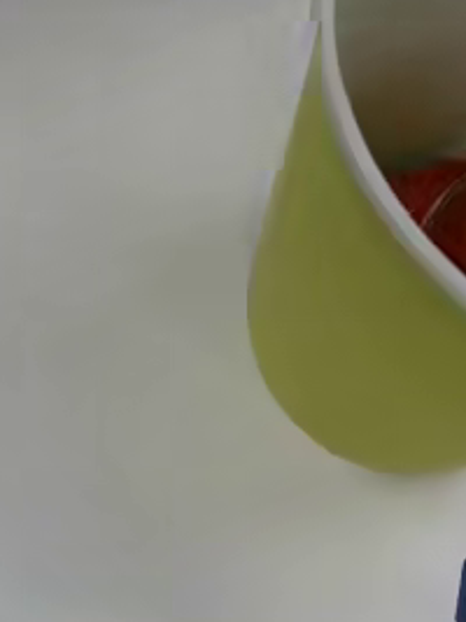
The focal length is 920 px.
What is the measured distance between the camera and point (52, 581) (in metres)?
0.415

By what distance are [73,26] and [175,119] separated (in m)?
0.083

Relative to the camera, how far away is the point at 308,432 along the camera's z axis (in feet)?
1.482

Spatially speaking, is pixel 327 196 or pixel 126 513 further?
pixel 126 513

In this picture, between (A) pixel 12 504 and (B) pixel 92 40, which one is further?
(B) pixel 92 40

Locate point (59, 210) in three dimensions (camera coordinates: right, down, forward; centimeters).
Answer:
(-9.2, -5.3, 48.0)

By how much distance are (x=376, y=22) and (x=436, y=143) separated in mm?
123

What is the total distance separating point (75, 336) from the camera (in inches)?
18.01

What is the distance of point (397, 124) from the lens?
1.477ft

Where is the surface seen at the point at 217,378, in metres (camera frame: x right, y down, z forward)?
(-0.008, 0.034, 0.463)

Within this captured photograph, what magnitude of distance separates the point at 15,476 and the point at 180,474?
0.261 feet

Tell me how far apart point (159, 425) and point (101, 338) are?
0.053m

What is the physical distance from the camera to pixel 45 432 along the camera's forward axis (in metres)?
0.438

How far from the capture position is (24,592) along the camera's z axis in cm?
41.1

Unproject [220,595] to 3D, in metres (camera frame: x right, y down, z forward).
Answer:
(-0.006, 0.133, 0.427)

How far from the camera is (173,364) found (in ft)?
1.515

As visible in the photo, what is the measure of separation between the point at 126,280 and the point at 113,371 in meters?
0.049

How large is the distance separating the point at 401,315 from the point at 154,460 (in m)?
0.196

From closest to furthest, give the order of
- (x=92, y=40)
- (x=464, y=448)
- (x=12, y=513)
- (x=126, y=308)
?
(x=464, y=448)
(x=12, y=513)
(x=126, y=308)
(x=92, y=40)

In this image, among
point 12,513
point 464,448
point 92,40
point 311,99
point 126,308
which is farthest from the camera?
point 92,40

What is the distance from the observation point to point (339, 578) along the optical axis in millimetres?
440

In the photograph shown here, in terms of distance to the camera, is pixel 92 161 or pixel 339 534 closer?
pixel 339 534

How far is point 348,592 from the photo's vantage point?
43.9cm
